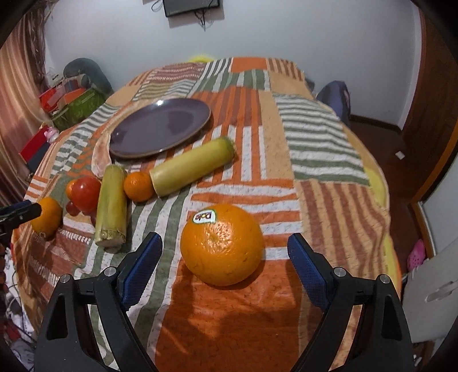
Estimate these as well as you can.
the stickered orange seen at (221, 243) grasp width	6.3 cm
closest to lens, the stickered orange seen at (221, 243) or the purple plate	the stickered orange
